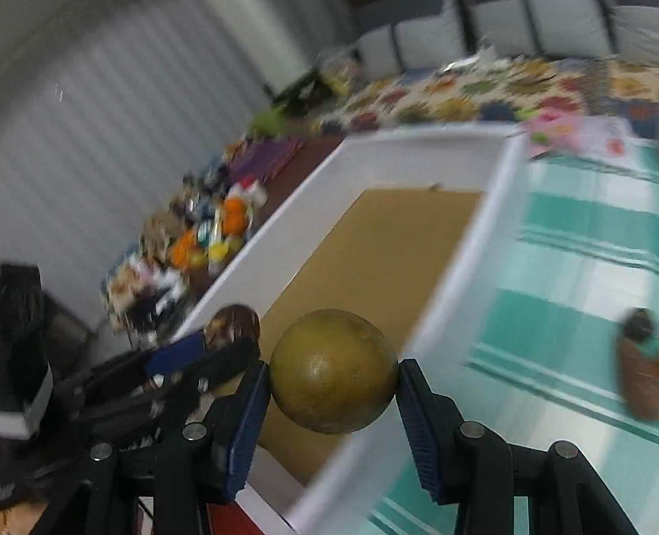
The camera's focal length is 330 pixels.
From where this photo was taken, how far away is the point at column 180, row 82, in cm? Round it. -> about 240 centimeters
From where this photo was taken, how far away is the point at column 568, row 393, in cm? Round it. -> about 22 centimeters
From where this photo was taken, how far away is the point at column 161, row 175, in cm? Round it. -> about 255 centimeters
From where this photo was taken, how far away is the point at column 215, row 200, in cm? Round it. -> about 96 centimeters
